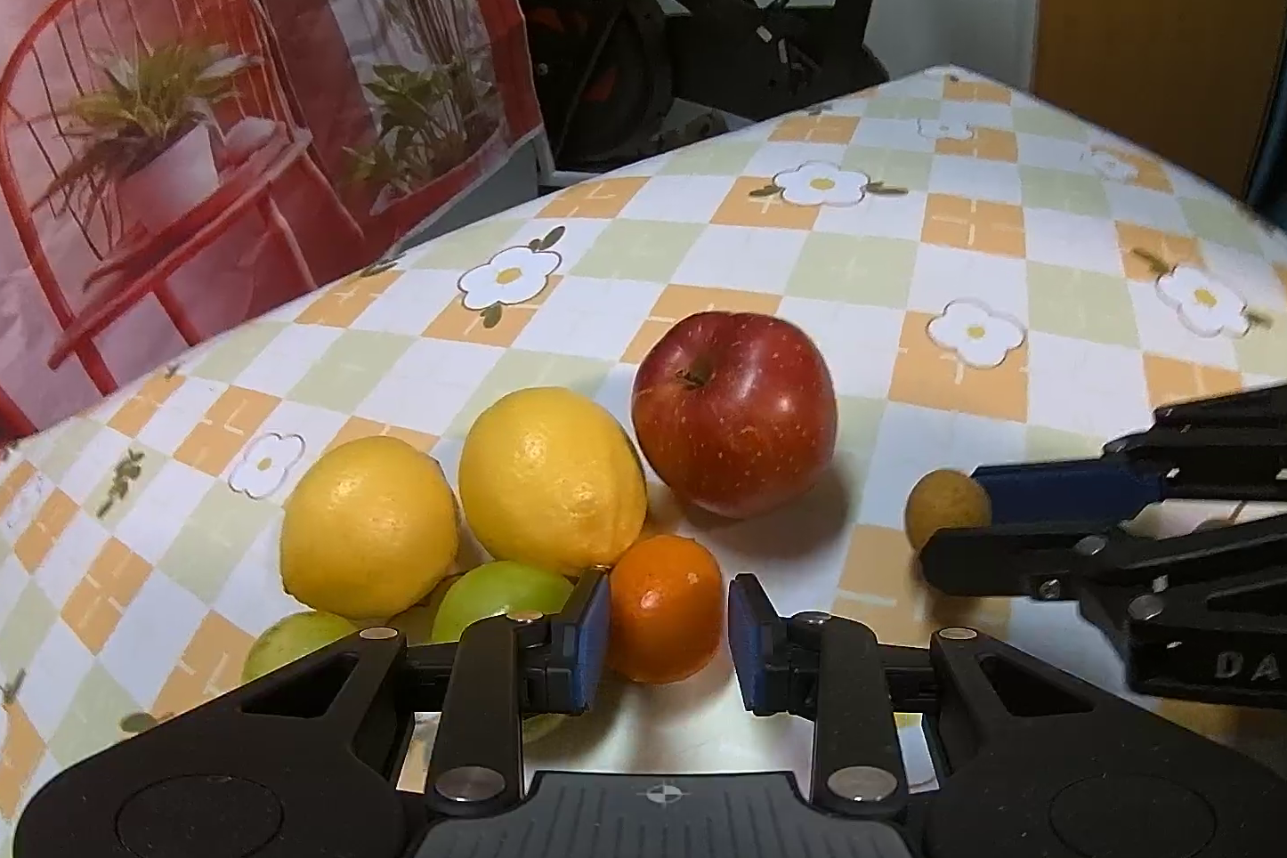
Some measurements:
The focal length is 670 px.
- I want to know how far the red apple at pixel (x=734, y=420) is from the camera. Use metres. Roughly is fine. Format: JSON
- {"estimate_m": 0.18}
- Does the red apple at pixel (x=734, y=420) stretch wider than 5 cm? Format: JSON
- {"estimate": true}
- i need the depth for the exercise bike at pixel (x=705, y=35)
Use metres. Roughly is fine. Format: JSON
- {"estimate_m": 1.04}
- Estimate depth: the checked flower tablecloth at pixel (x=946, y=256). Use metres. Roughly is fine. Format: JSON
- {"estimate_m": 0.29}
